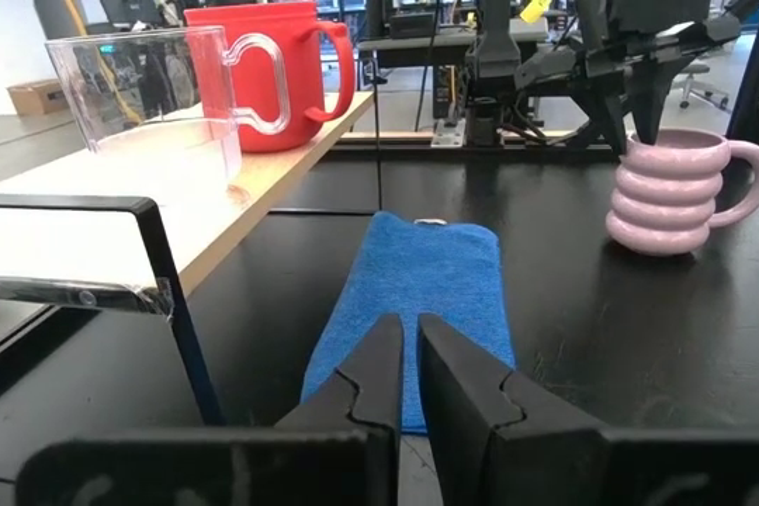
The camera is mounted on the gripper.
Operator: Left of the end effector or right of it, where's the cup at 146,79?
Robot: That's left.
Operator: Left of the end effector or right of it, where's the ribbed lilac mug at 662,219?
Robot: That's right.
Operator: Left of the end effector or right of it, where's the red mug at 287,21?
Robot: That's left.
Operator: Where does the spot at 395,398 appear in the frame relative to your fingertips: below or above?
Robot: The spot at 395,398 appears below the fingertips in the frame.
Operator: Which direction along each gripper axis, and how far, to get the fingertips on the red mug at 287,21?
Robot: In the end effector's own frame, reaching the red mug at 287,21 takes a move of 61 millimeters to the left, 97 millimeters up and 218 millimeters forward.
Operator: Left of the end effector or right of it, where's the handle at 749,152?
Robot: That's right.
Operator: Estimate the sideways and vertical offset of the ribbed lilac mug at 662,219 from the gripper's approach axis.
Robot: Move the gripper 255 millimeters to the right and 52 millimeters down.
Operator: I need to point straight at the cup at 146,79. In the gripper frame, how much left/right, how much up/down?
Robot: The sideways and vertical offset from the gripper's axis to the cup at 146,79 is 99 millimeters to the left and 61 millimeters up.
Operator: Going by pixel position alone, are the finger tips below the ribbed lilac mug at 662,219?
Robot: Yes.
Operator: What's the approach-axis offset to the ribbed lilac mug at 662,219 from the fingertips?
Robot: Roughly 299 millimeters ahead of the tips.
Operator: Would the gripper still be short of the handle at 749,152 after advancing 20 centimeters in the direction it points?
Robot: yes
